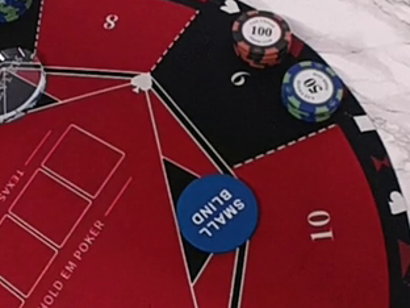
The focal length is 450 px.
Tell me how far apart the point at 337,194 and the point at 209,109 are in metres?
0.10

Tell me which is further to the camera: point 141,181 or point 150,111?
point 150,111

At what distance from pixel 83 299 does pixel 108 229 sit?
4.5cm

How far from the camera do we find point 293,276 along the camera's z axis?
0.827 feet

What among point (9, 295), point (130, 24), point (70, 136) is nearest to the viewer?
point (9, 295)

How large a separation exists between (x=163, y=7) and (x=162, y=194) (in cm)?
15.4

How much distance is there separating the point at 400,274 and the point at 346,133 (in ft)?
0.32

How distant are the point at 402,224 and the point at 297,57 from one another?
0.14m

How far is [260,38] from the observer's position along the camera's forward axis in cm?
29.8

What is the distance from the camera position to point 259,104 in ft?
0.99

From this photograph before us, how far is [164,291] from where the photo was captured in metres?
0.25

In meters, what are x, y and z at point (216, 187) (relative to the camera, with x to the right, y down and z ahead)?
(0.007, 0.020, 0.274)

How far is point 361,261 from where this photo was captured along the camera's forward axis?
0.25m

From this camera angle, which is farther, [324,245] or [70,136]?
[70,136]

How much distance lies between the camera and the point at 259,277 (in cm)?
25.2

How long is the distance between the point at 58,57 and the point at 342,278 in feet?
0.82

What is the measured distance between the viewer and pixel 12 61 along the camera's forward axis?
31.6 centimetres

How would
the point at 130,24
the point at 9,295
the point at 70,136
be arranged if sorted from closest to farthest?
the point at 9,295, the point at 70,136, the point at 130,24

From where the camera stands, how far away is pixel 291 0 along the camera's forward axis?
34.5 centimetres

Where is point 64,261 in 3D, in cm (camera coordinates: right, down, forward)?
(-8.4, 6.4, 25.8)

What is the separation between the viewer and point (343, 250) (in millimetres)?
257

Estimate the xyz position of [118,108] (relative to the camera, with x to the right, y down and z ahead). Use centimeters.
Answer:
(-5.8, -3.1, 30.3)

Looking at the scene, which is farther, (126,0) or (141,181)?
(126,0)
